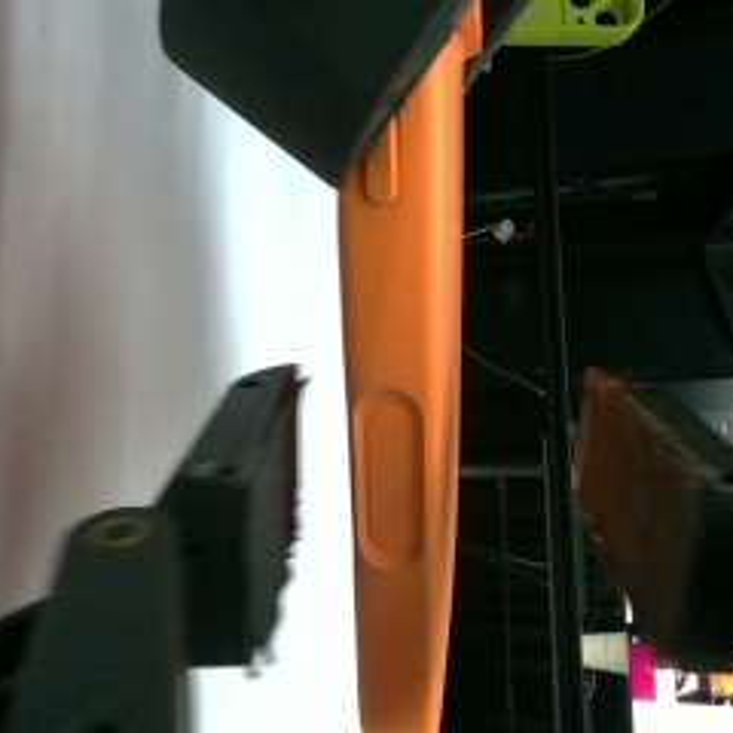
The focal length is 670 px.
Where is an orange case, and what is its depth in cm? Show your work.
Position in the image: (404, 200)
Edge pixels: (346, 363), (456, 369)
Size in pixels = √((456 - 346)² + (369 - 363)²) = 110 px
True size ≈ 1.4 cm
Distance = focal length · true size / size in pixels = 670 · 1.4 / 110 = 8.5 cm
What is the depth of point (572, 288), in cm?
139.8
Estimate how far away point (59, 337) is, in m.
0.142
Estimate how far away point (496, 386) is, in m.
1.502
